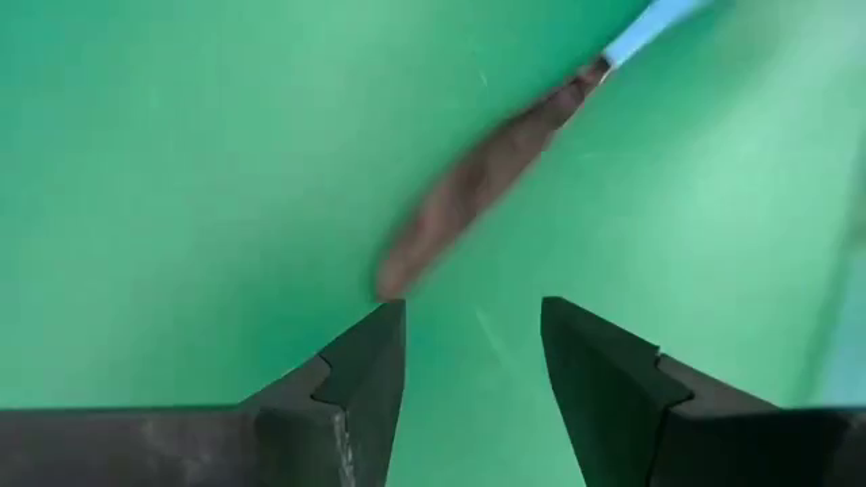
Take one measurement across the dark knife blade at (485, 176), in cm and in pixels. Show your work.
Actual span ~ 2.0 cm
Edges: (463, 155), (503, 194)
Span in pixels = sqrt((503 - 463)**2 + (194 - 155)**2) = 56 px
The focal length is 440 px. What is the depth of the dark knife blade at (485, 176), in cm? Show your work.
Depth = focal length * actual span / span in pixels = 440 * 2.0 / 56 = 15.7 cm
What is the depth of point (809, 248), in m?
0.207
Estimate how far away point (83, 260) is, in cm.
11.7
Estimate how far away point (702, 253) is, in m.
0.186
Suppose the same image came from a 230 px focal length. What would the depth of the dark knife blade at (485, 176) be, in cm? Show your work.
Depth = focal length * actual span / span in pixels = 230 * 2.0 / 56 = 8.2 cm
